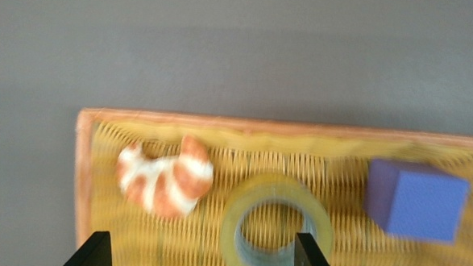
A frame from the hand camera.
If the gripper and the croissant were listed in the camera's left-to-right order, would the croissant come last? no
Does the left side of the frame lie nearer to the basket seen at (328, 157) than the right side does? no
